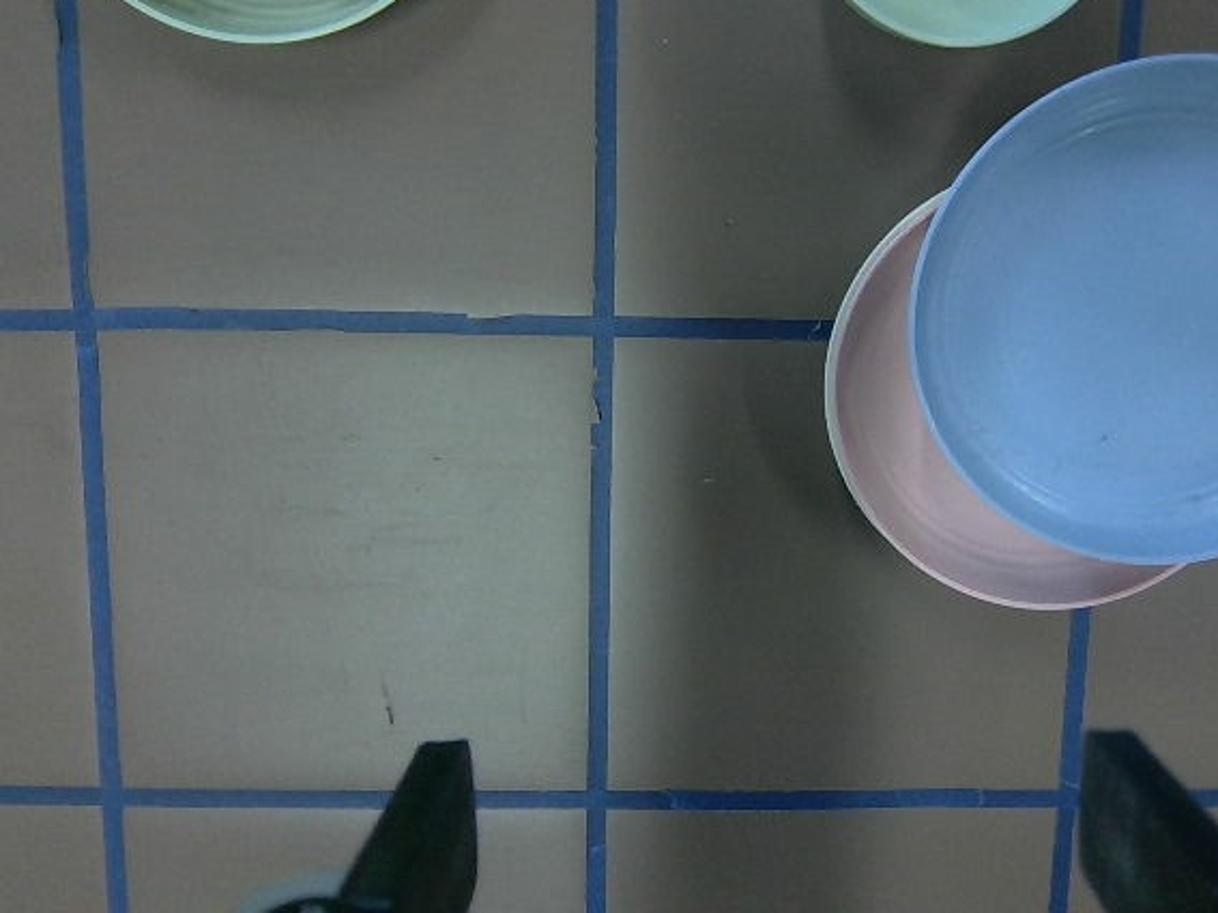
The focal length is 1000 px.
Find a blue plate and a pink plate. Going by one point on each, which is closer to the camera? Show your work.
Blue plate: pixel (1143, 295), depth ≈ 41.3 cm
Pink plate: pixel (905, 484), depth ≈ 47.4 cm
Compare the depths: 41.3 < 47.4
Answer: blue plate
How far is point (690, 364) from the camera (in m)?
0.48
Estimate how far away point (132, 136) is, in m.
0.45
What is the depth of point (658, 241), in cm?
46.8
